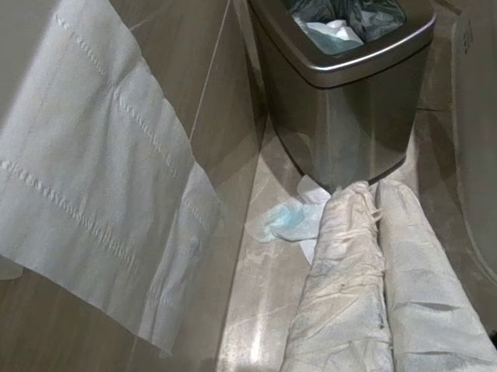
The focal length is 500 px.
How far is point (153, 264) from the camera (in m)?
0.254
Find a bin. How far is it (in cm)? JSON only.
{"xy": [342, 82], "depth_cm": 56.2}
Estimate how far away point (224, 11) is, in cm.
61.3
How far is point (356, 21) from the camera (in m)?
0.716
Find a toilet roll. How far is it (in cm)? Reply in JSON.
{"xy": [6, 142], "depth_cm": 14.7}
